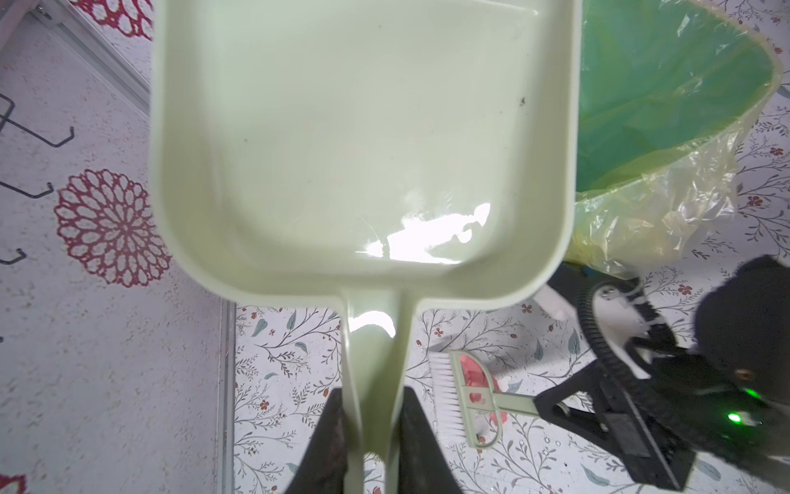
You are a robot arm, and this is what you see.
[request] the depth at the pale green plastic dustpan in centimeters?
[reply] 9.5 centimetres
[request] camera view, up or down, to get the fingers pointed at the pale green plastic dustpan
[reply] up
